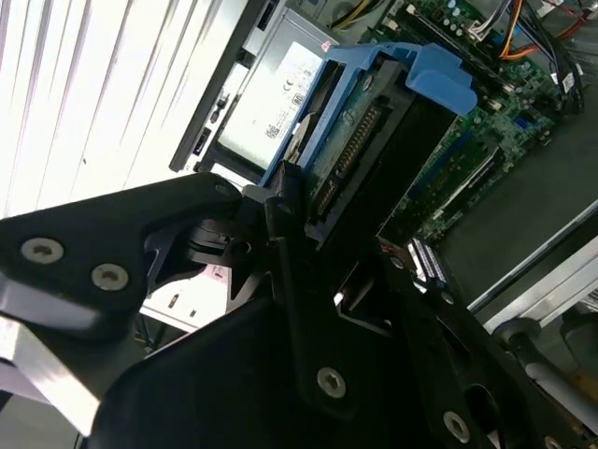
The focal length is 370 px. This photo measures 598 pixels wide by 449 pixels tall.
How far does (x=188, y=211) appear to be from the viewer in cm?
9.6

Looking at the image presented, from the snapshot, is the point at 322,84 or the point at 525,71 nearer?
the point at 322,84

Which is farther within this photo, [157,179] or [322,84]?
[157,179]

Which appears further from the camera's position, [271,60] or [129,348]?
[271,60]

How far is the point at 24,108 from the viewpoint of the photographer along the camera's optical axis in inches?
18.41

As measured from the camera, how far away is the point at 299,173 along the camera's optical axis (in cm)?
15.5

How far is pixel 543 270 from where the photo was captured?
358mm

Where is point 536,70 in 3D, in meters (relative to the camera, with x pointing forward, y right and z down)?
(0.408, 0.267, -0.169)

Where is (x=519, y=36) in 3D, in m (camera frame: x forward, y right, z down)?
(0.358, 0.218, -0.181)

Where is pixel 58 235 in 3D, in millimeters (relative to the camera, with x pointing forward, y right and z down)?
(71, -46, 2)

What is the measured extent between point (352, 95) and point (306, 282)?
8.4 centimetres

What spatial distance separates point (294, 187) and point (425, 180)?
1.231 feet

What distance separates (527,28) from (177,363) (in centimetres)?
42.4

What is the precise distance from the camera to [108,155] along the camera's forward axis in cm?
49.8

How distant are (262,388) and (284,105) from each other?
26.4 cm

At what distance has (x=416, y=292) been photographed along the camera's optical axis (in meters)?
0.11

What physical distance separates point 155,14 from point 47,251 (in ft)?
1.41

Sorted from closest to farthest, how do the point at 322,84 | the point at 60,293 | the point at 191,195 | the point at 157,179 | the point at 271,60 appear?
1. the point at 60,293
2. the point at 191,195
3. the point at 322,84
4. the point at 271,60
5. the point at 157,179

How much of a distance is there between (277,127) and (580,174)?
11.89 inches

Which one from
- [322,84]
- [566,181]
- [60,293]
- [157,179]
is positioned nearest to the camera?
[60,293]

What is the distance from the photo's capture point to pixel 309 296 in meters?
0.08

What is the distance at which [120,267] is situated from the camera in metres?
0.07

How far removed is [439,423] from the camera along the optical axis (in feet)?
0.21
